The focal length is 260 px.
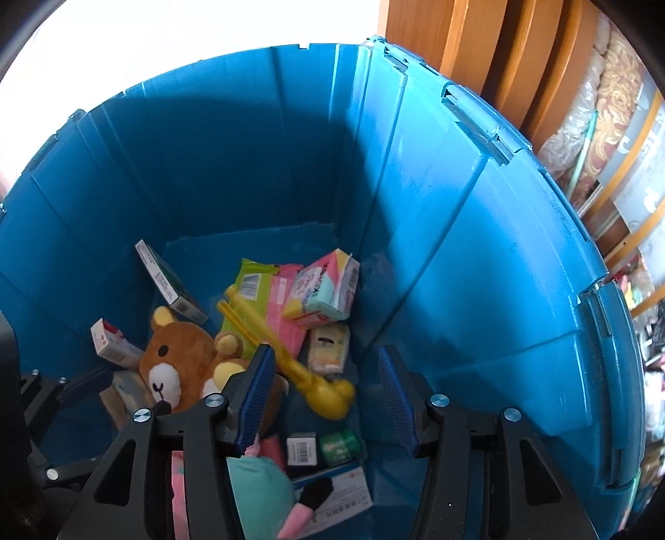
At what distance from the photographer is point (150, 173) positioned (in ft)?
0.731

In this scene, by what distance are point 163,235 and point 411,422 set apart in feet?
1.181

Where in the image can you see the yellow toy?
[320, 389]

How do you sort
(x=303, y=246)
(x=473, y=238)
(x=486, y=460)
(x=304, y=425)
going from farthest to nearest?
1. (x=303, y=246)
2. (x=304, y=425)
3. (x=473, y=238)
4. (x=486, y=460)

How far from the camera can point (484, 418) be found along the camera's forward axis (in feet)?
0.214

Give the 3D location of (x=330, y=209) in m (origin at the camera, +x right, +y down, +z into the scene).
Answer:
(-0.001, -0.089, 0.315)

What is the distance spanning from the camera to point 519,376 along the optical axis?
66mm

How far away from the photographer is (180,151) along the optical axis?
21.3 centimetres

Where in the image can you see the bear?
(183, 366)

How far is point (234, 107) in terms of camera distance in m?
0.188

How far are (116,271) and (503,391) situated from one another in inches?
12.75

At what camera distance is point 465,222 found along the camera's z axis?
0.093m

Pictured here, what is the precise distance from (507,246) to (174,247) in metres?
0.368

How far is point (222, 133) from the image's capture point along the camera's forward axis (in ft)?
0.687

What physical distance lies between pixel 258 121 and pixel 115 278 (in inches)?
8.67

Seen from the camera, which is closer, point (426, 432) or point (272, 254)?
point (426, 432)

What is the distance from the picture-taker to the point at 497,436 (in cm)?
5.5

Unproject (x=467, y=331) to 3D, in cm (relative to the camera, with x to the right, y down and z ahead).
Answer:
(5.9, 2.3, 9.7)

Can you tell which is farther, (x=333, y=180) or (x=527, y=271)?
(x=333, y=180)

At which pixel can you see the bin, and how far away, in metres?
[478, 270], 0.089 metres
